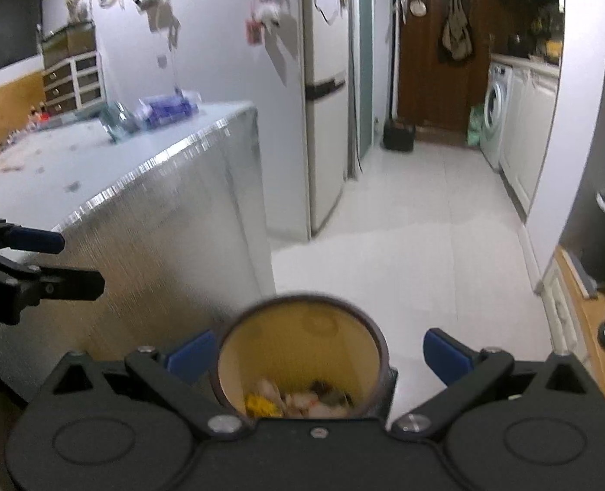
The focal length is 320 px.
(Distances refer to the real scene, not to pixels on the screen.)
The distance from pixel (349, 47) to pixel (486, 112) is 1.50 meters.
The distance between the lens and pixel (63, 111) is 1.25 meters.
The straight-line distance between the bin near (298, 341) and pixel (411, 123) is 2.36 meters.
Checking the bin near (298, 341) against pixel (411, 123), the farther from the camera turns out to be pixel (411, 123).
Pixel (496, 13) is at a depth of 1.96 meters.
In the comparison between pixel (349, 47) and pixel (261, 477), the closer to the camera is pixel (261, 477).
Measured from the camera, the farther of pixel (219, 133) and pixel (486, 112) is pixel (486, 112).
The distance from pixel (219, 133) to pixel (496, 13) is 3.06 meters.
